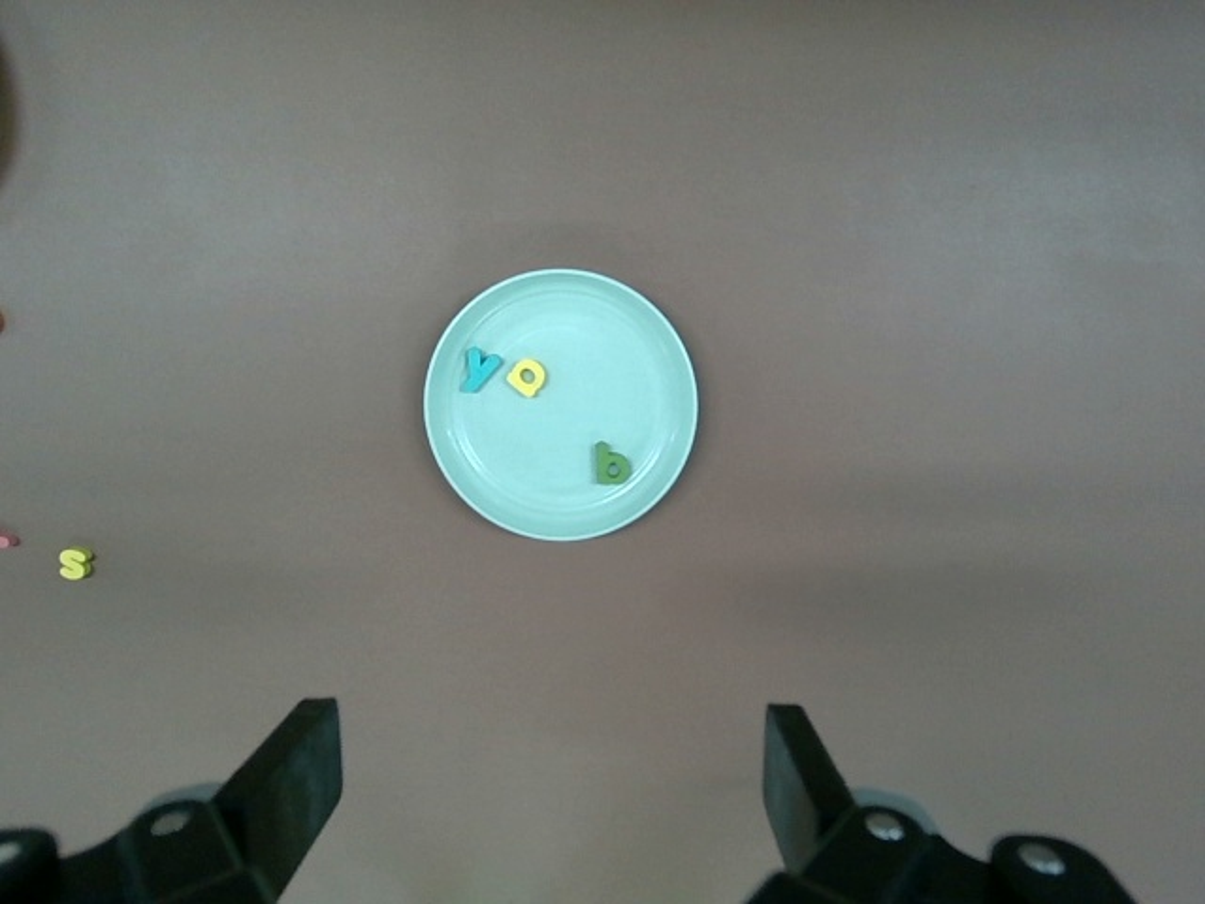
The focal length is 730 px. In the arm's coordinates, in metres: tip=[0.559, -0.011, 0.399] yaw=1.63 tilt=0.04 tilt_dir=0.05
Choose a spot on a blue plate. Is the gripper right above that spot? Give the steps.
Blue plate: pixel (558, 394)
Where the gripper would land: (588, 452)
Error right in the picture ≈ -0.021 m
Error up in the picture ≈ 0.044 m
Picture right, in the arm's axes = (cos(yaw), sin(yaw)) = (cos(1.63), sin(1.63)) = (-0.059, 0.998)
Picture up, in the arm's axes = (-sin(yaw), cos(yaw)) = (-0.998, -0.059)
Move = error right × picture right + error up × picture up = -0.021 × (-0.059, 0.998) + 0.044 × (-0.998, -0.059) = (-0.043, -0.024) m
New position = tip + move = (0.559, -0.011) + (-0.043, -0.024) = (0.516, -0.035) m
Distance to move = √((-0.043)² + (-0.024)²) = 0.049 m
Lined up (within 0.02 m)? 0.049 ≥ 0.02, so no
